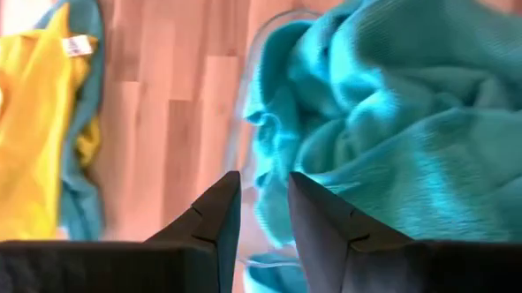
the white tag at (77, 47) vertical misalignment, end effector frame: up 4 cm
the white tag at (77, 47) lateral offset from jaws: left 20 cm
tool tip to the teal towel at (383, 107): 9 cm
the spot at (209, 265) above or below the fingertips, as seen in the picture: below
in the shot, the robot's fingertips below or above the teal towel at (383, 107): below
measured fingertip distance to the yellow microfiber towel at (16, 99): 36 cm
